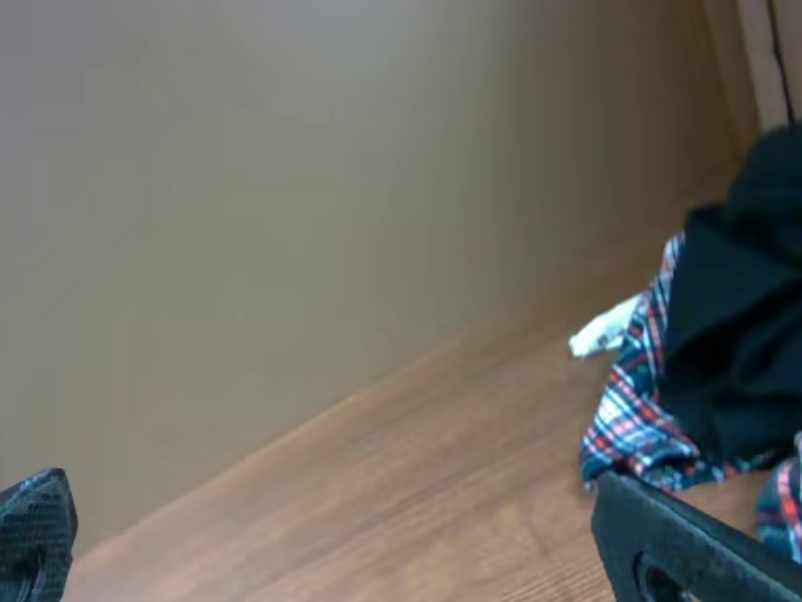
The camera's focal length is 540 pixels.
<question>Distance from the jaw tips to the cloth seen at (777, 308) along the approach axis in cm? No need to be exact.</question>
<answer>20 centimetres</answer>
<question>Determine the left-right offset of the cloth seen at (777, 308) from the fingertips. Measure in cm. No need to be exact.</question>
<answer>24 centimetres to the right</answer>
